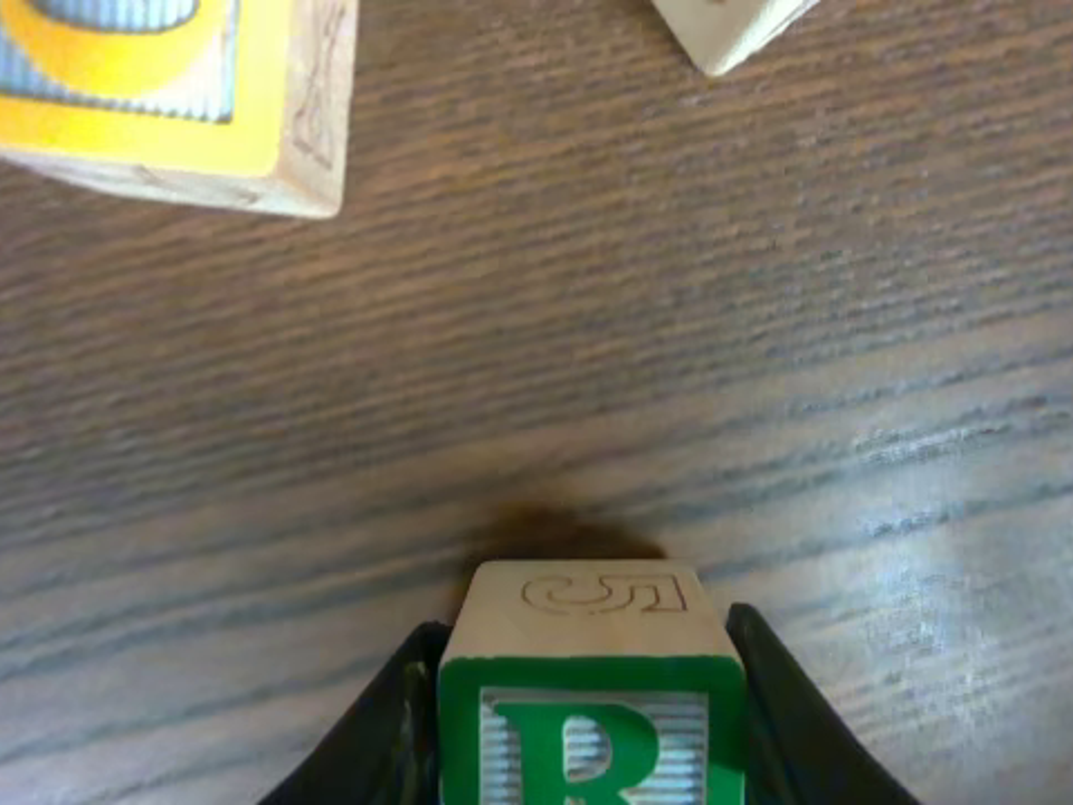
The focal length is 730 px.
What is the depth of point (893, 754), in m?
0.111
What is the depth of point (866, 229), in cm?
10.3
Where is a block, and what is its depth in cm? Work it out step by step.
Position in the image: (593, 694)
Opposite edges: (439, 683), (745, 683)
Span in the image = 745 − 439 = 306 px
Actual span ≈ 3.1 cm
Distance from the camera = focal length × actual span / span in the image = 730 × 3.1 / 306 = 7.4 cm
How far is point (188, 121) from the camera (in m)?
0.066
